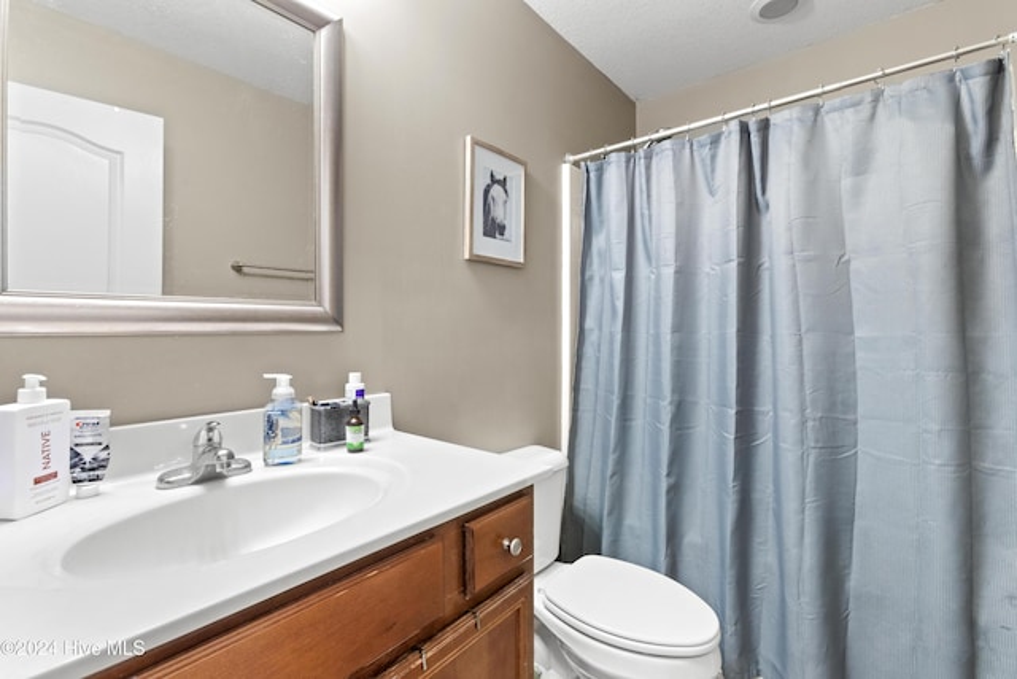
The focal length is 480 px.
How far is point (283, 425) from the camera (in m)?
0.928
